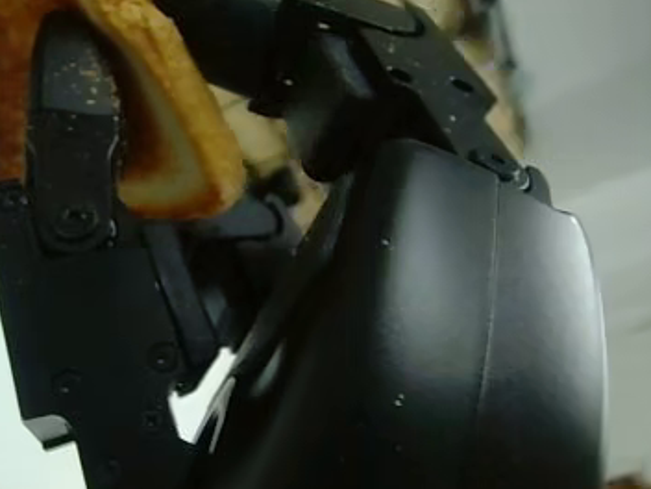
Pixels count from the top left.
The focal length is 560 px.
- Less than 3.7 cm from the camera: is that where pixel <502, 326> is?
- no
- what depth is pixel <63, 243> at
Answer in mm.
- 72 mm
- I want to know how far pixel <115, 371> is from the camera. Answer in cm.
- 6.8 cm
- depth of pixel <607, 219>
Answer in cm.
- 331.9 cm
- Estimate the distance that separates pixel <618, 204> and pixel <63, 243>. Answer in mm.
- 3552 mm
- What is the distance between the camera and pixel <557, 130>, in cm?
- 363.8 cm
